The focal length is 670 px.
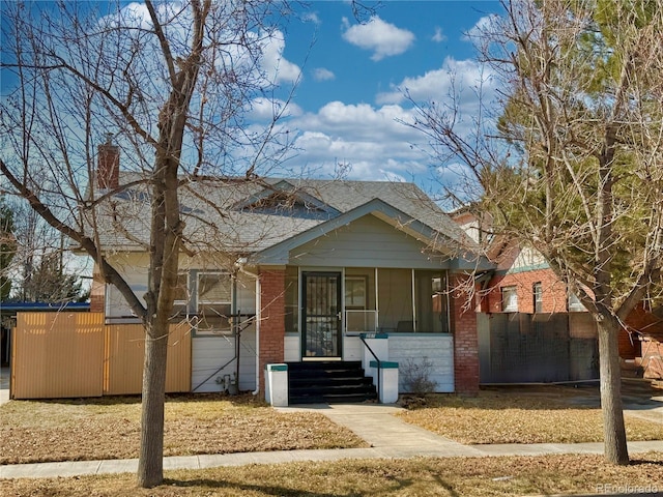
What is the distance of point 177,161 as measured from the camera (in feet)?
23.5

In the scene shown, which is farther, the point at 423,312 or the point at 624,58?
the point at 423,312

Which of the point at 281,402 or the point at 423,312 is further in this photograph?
the point at 423,312

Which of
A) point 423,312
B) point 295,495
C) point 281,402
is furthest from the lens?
point 423,312

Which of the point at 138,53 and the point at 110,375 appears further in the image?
the point at 110,375

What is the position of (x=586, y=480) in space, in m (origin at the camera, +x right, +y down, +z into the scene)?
(2.95, 2.69, 7.77)

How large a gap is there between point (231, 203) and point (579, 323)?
1399cm

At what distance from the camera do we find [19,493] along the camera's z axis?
278 inches

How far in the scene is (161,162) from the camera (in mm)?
7246

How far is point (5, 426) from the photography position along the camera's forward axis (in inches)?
451

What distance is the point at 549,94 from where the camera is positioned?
8656 millimetres

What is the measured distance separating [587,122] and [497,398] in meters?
8.72

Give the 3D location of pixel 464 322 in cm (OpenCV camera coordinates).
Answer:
(335, 187, 1695)

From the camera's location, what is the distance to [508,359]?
737 inches

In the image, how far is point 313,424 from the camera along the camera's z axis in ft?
38.3

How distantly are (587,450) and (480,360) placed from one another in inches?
343

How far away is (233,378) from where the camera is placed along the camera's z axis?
16328 mm

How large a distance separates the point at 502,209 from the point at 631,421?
544 cm

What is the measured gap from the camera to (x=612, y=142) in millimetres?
9102

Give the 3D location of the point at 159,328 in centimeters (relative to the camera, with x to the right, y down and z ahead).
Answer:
(-188, 88, 733)

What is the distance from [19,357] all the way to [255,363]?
5381 mm

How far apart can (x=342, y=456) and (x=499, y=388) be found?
9.98 m

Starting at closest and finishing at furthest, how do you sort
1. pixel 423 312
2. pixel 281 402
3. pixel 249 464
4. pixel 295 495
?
pixel 295 495 < pixel 249 464 < pixel 281 402 < pixel 423 312
